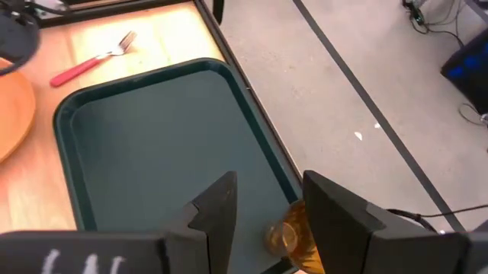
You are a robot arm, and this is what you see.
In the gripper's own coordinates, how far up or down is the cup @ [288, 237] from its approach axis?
0.181 meters down

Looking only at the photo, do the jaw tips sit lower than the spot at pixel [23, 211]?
No

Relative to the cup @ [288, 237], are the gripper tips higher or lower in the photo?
Higher

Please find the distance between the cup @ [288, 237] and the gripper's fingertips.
Around 0.248 meters

